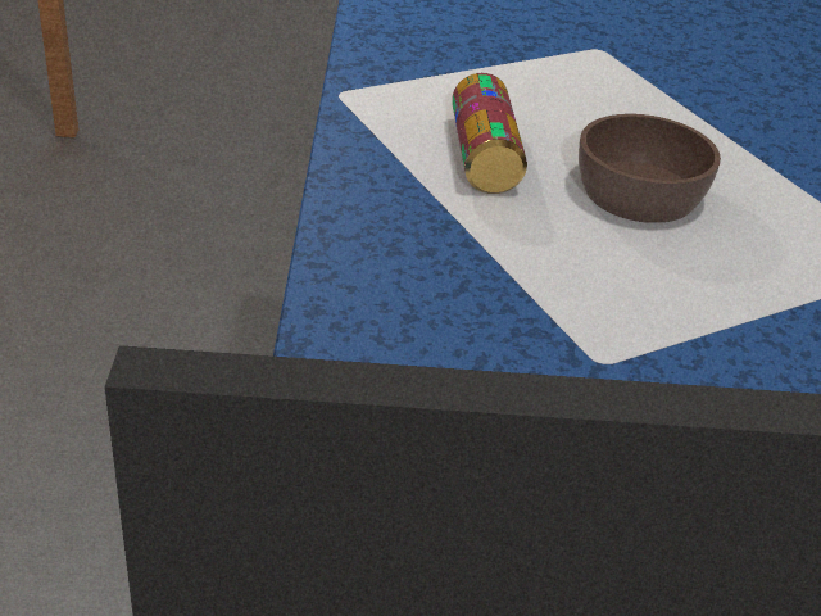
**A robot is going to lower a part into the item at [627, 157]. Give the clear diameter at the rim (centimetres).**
11.0

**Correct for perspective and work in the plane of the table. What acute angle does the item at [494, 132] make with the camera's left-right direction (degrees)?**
87

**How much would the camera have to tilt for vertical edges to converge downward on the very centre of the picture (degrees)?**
53

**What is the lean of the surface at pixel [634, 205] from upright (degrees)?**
17

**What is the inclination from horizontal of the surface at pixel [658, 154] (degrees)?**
71

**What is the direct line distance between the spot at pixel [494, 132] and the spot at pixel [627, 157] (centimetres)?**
14.8

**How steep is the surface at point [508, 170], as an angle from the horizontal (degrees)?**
90

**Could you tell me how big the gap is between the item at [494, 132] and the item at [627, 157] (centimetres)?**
4.7

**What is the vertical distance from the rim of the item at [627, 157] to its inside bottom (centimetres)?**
4.1

